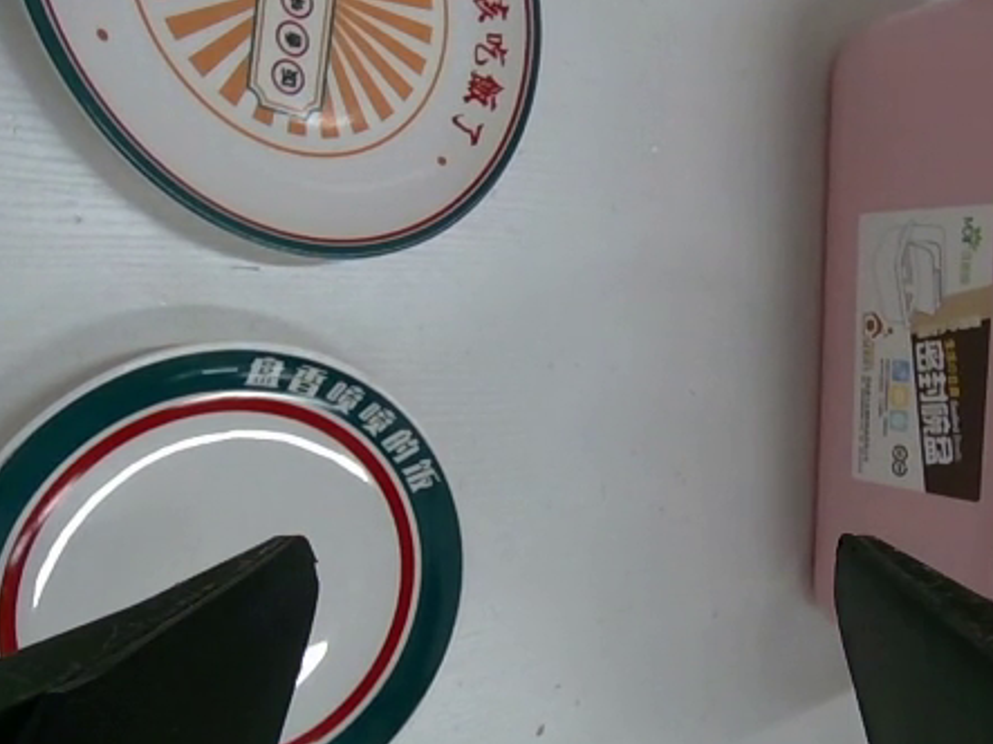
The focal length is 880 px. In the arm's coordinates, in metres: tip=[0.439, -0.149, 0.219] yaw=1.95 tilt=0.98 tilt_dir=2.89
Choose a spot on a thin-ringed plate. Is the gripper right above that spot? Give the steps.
Thin-ringed plate: pixel (314, 75)
Spot straight below the gripper: (202, 443)
Error right in the picture ≈ 0.045 m
Error up in the picture ≈ 0.126 m
Picture right, in the arm's axes = (cos(yaw), sin(yaw)) = (cos(1.95), sin(1.95)) = (-0.370, 0.929)
Picture up, in the arm's axes = (-sin(yaw), cos(yaw)) = (-0.929, -0.370)
Move = error right · picture right + error up · picture up = 0.045 · (-0.370, 0.929) + 0.126 · (-0.929, -0.370) = (-0.134, -0.005) m
Target = tip + move = (0.439, -0.149) + (-0.134, -0.005) = (0.305, -0.154) m
Distance to move = √((-0.134)² + (-0.005)²) = 0.134 m
Lined up (within 0.02 m)? 0.134 ≥ 0.02, so no
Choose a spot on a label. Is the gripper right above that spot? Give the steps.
Label: pixel (926, 261)
Spot straight below the gripper: (202, 443)
Error right in the picture ≈ 0.342 m
Error up in the picture ≈ 0.072 m
Picture right, in the arm's axes = (cos(yaw), sin(yaw)) = (cos(1.95), sin(1.95)) = (-0.370, 0.929)
Picture up, in the arm's axes = (-sin(yaw), cos(yaw)) = (-0.929, -0.370)
Move = error right · picture right + error up · picture up = 0.342 · (-0.370, 0.929) + 0.072 · (-0.929, -0.370) = (-0.193, 0.291) m
Target = tip + move = (0.439, -0.149) + (-0.193, 0.291) = (0.246, 0.142) m
Distance to move = √((-0.193)² + 0.291²) = 0.349 m
Lined up (within 0.02 m)? 0.349 ≥ 0.02, so no
